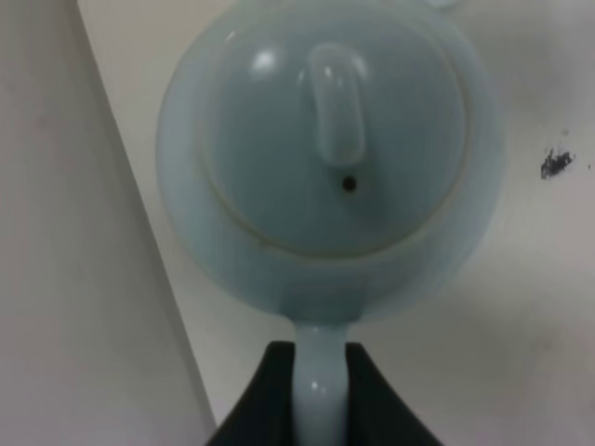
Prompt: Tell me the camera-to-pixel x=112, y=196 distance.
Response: 31.9 centimeters.

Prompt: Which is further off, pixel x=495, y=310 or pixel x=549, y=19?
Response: Pixel x=495, y=310.

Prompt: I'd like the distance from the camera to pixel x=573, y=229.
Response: 18.3 centimeters.

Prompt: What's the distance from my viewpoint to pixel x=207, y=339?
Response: 29.9 centimeters.

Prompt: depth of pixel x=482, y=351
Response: 21.1 centimeters.

